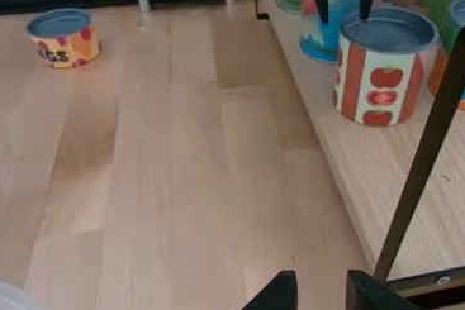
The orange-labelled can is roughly 0.056 meters across.
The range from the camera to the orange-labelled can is 0.408 meters.
